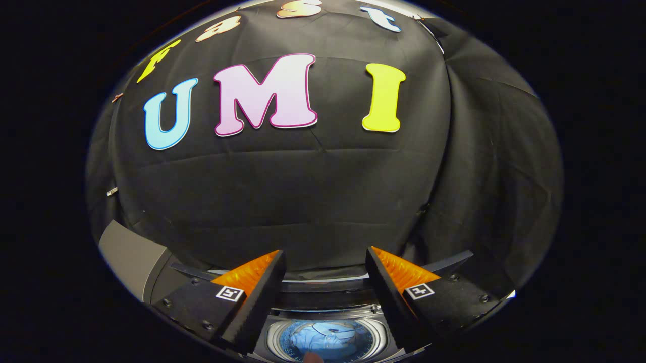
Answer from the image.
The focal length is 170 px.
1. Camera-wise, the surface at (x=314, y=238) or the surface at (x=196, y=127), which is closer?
surface at (x=196, y=127)
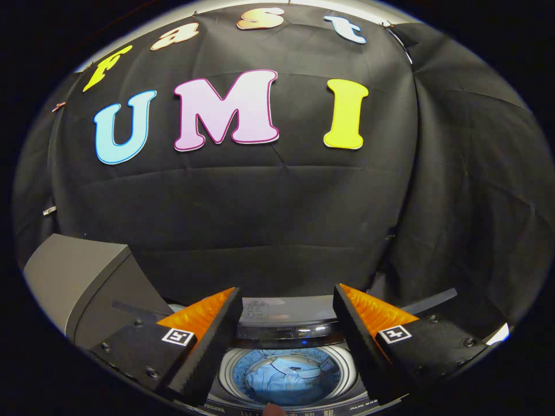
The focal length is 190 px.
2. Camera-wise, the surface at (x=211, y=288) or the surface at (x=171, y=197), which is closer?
surface at (x=171, y=197)
